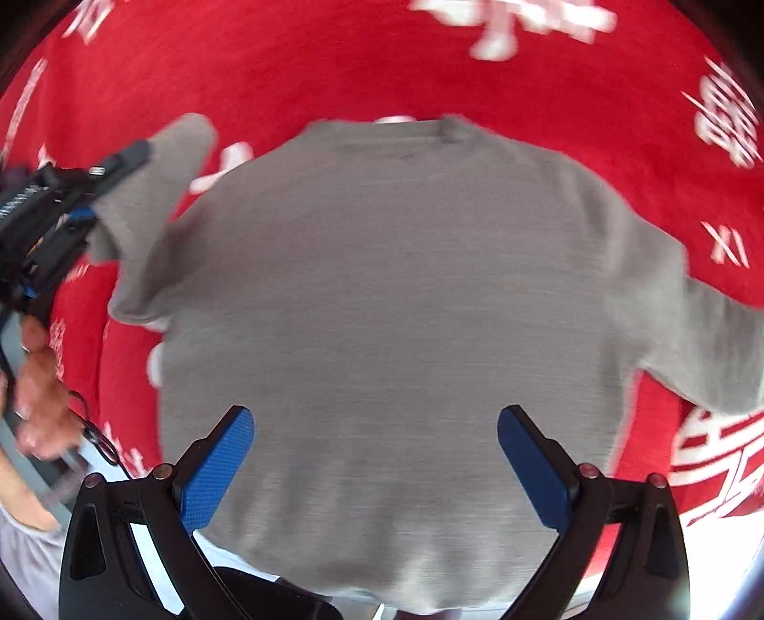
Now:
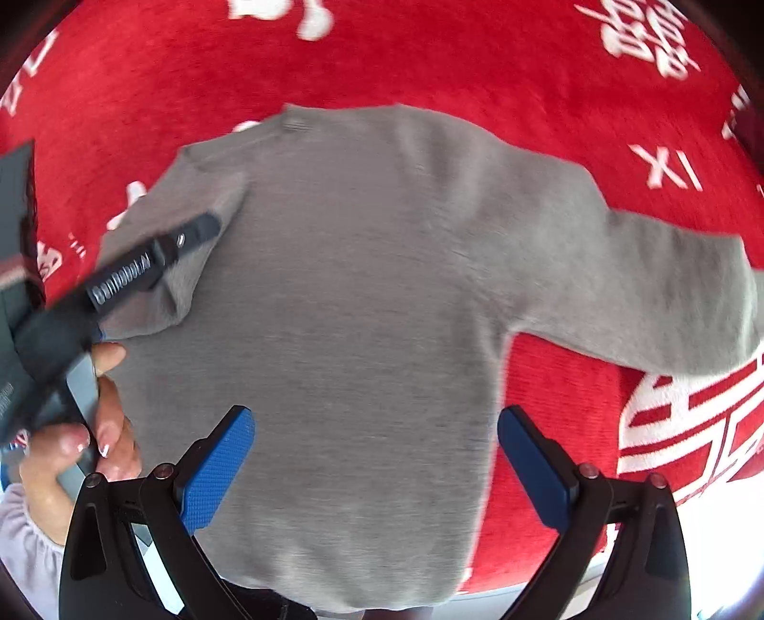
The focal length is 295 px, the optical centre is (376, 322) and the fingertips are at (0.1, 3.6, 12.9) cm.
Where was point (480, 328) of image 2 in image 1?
[619, 361]
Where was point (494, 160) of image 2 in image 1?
[626, 222]
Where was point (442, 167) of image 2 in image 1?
[594, 221]
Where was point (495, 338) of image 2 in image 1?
[628, 370]
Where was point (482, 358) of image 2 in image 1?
[619, 384]
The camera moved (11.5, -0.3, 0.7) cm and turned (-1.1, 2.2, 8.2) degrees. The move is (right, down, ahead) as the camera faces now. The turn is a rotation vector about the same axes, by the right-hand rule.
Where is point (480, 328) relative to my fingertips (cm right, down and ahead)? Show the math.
In image 1: (619, 361)
Lens distortion: too large to triangulate
Depth ≈ 15.8 cm
Right of the camera ≈ 5.8 cm
Down from the camera ≈ 0.4 cm
Offset = (right, down, depth) - fingertips = (5.8, 0.4, 15.8) - (0.1, 3.6, 12.9) = (5.7, -3.2, 2.9) cm
Between the fingers? no
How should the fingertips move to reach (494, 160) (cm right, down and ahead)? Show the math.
In image 1: (626, 222)
Lens distortion: too large to triangulate
Depth ≈ 17.7 cm
Right of the camera ≈ 8.6 cm
Down from the camera ≈ -11.8 cm
Offset = (right, down, depth) - fingertips = (8.6, -11.8, 17.7) - (0.1, 3.6, 12.9) = (8.5, -15.4, 4.8) cm
Between the fingers? no
